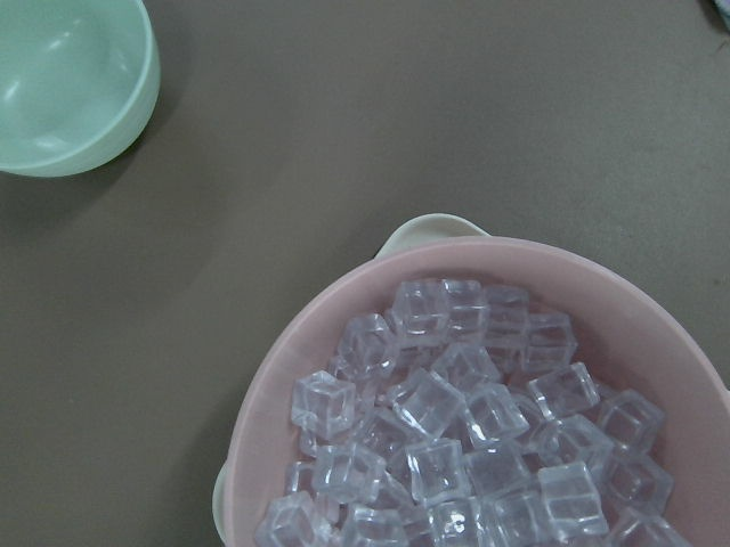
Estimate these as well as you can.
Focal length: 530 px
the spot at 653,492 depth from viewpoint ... 23 cm
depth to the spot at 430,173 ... 33 cm
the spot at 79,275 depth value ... 33 cm
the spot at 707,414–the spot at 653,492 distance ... 5 cm
